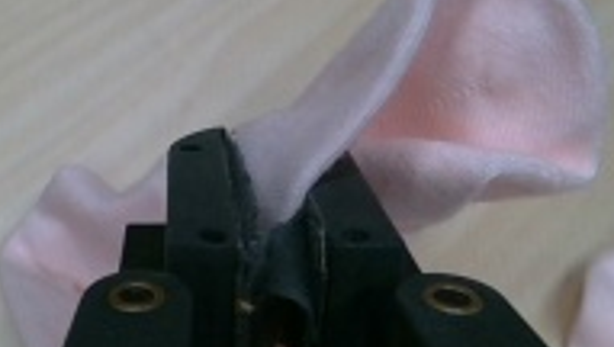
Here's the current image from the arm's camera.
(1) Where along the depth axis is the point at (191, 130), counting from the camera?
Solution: 183 mm
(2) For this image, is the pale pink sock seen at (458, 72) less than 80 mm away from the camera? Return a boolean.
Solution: False
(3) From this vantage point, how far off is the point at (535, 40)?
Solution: 119 mm
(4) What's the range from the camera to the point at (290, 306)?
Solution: 86 mm
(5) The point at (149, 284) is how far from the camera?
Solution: 73 mm
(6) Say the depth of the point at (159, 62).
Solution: 190 mm
